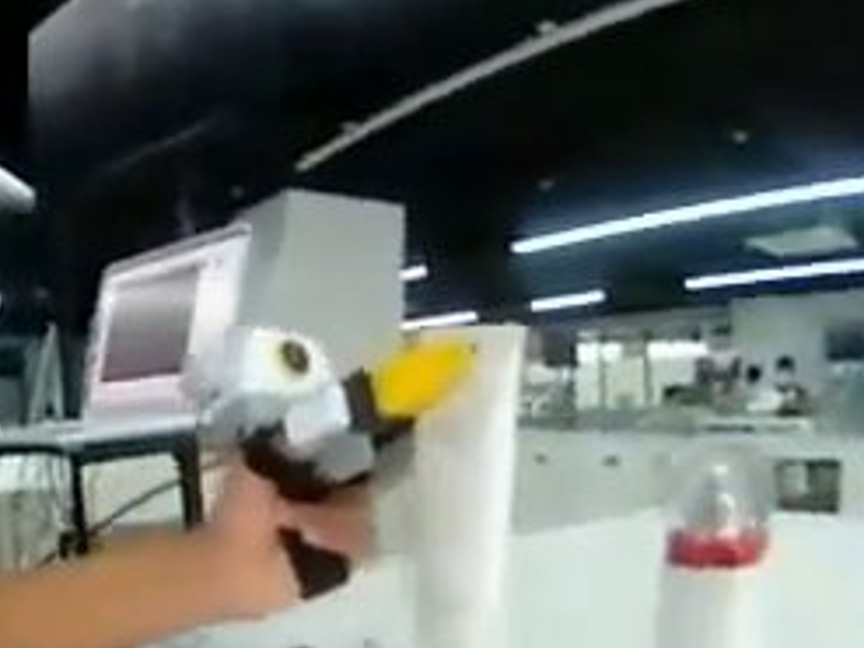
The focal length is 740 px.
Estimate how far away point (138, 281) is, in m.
0.96
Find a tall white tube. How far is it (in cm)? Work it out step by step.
Pixel: (466, 439)
Opposite edges: (411, 522), (509, 528)
Span in pixels = √((509 − 411)² + (528 − 522)²) = 98 px
Physical span ≈ 4.3 cm
Depth = focal length × physical span ÷ span in pixels = 740 × 4.3 ÷ 98 = 32.5 cm
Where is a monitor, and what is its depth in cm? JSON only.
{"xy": [169, 299], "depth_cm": 91.1}
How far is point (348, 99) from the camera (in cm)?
374.4
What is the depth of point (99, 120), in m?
0.88
